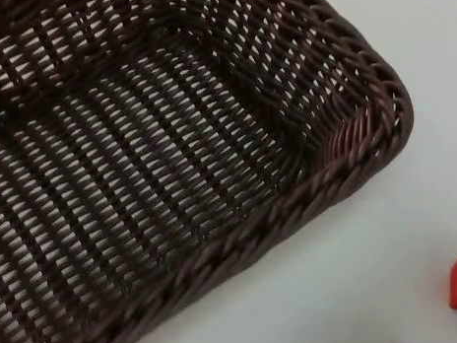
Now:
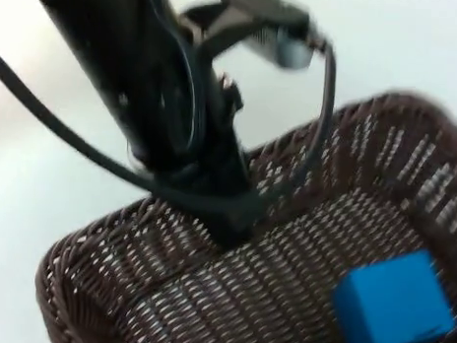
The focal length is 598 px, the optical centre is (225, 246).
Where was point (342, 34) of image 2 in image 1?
out of view
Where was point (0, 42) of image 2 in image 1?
out of view
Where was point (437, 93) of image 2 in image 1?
out of view
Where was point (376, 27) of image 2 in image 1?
out of view
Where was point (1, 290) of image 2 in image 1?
out of view
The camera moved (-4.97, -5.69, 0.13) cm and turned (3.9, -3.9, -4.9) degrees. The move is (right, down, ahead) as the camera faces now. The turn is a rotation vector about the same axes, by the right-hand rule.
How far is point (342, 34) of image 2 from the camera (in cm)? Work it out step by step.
Same point in image 1: out of view, so can't triangulate
Depth: about 60.2 cm
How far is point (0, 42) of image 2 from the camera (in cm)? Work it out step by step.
Same point in image 1: out of view, so can't triangulate
Depth: about 59.5 cm
